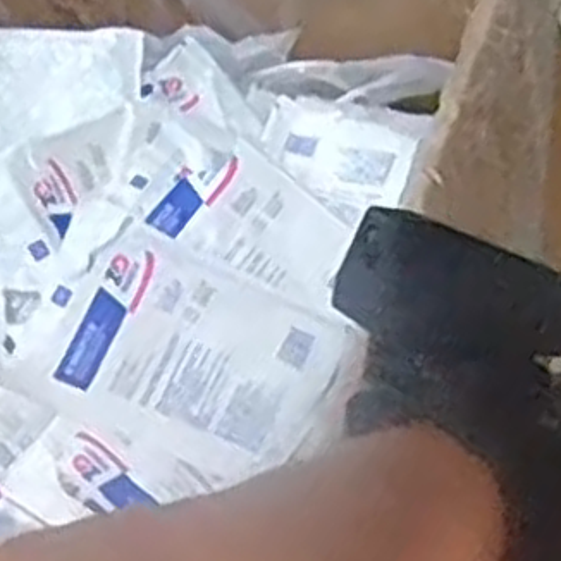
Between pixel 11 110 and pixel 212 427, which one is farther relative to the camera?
pixel 11 110

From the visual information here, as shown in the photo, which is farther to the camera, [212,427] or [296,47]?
[296,47]

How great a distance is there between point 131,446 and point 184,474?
0.040m

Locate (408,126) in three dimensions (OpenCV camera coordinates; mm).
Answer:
(101, -121, 891)

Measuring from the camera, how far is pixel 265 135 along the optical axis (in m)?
0.908

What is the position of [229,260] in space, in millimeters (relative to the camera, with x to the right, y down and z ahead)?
(-34, -14, 774)

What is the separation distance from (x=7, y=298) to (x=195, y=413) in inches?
6.36

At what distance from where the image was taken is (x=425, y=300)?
28.8 centimetres

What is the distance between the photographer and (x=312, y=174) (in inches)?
34.71

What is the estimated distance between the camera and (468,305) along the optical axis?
0.288 meters

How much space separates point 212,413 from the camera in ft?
2.516

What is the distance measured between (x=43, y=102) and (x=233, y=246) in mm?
190

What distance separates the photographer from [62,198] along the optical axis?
0.755m

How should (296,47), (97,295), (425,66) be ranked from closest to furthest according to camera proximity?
(97,295)
(425,66)
(296,47)

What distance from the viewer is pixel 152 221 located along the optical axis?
2.509 feet

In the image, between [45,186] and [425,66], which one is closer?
[45,186]

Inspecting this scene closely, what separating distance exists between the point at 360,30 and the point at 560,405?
67.1cm

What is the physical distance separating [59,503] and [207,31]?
421mm

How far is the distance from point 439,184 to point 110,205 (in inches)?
8.54

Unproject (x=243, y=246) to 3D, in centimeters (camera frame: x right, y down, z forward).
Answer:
(-2.5, -2.3, 77.8)

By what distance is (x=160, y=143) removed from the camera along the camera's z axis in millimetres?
819

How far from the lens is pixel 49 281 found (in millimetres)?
735

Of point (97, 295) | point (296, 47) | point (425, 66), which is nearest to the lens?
point (97, 295)
